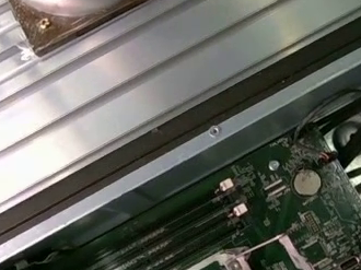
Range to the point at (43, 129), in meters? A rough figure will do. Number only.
0.37
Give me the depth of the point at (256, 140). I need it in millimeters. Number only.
303
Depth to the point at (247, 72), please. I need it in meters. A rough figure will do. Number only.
0.36
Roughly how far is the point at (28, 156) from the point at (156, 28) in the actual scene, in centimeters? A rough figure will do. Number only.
15
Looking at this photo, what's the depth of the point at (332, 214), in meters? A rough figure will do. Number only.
0.31
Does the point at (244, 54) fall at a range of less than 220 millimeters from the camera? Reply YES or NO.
NO
